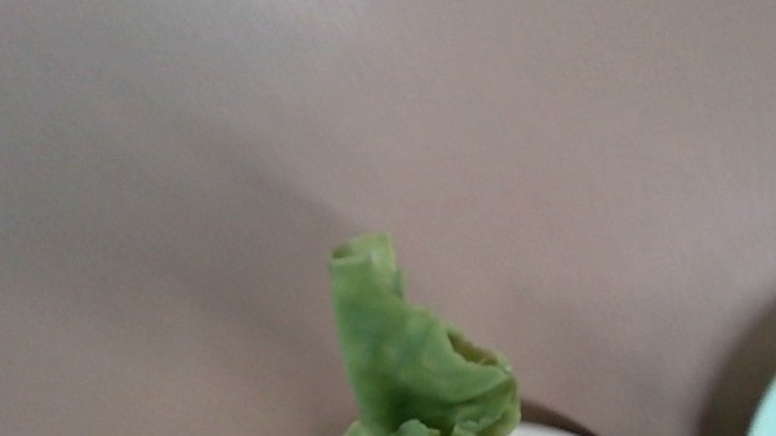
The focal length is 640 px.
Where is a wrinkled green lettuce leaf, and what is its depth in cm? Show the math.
Location: (437, 395)
Endpoints: (353, 390), (515, 386)
Size in pixels = √((515 − 353)² + (390 − 386)²) = 162 px
Physical size ≈ 3.8 cm
Distance = focal length × physical size / size in pixels = 640 × 3.8 / 162 = 15.0 cm
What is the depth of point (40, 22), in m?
0.263
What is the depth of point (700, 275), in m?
0.272
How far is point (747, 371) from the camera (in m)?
0.279
